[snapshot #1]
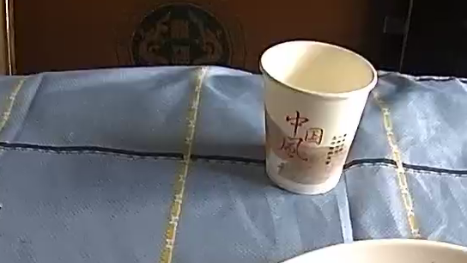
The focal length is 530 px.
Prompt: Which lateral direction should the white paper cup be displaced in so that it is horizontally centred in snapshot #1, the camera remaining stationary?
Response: Left

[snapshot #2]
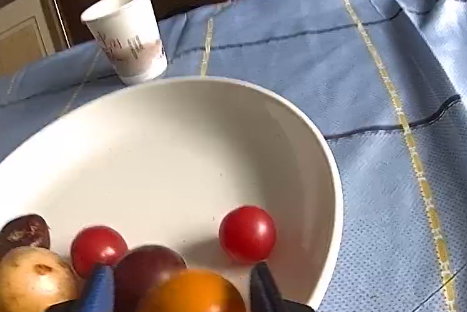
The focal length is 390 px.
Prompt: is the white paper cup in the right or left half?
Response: Left

